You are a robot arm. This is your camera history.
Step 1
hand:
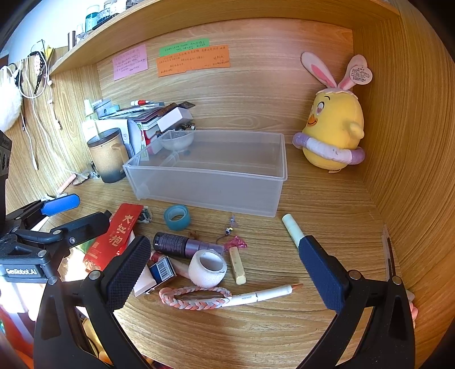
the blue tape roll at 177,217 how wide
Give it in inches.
Approx. 1.5 in.
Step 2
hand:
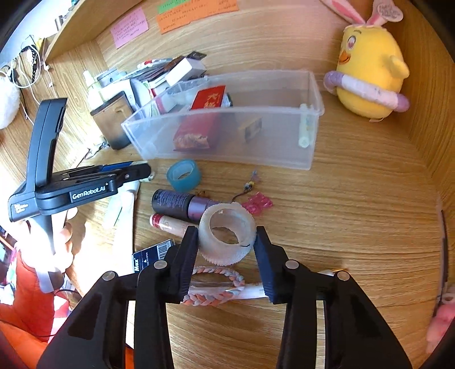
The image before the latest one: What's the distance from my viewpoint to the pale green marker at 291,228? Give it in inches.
Approx. 8.5 in.
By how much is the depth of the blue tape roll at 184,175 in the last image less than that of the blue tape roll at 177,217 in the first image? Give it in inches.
2.1 in.
